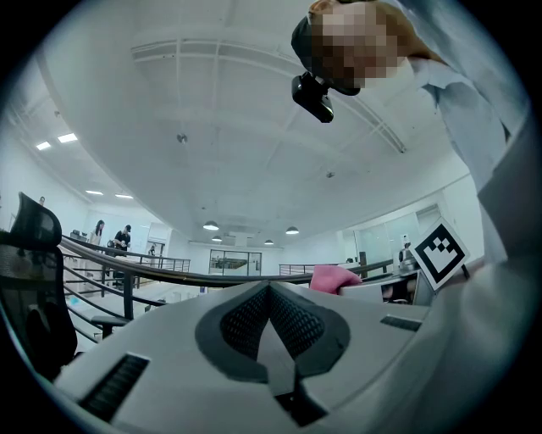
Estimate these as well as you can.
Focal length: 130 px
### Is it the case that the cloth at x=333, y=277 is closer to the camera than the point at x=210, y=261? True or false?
true

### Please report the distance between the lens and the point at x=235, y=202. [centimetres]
Its depth is about 522.5 centimetres.

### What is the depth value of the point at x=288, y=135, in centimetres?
It's about 251.7 centimetres away.

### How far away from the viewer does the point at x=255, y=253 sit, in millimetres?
Approximately 7494 millimetres.

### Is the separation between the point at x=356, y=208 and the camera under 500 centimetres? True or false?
true

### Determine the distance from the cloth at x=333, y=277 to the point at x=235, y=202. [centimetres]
About 533.6 centimetres.

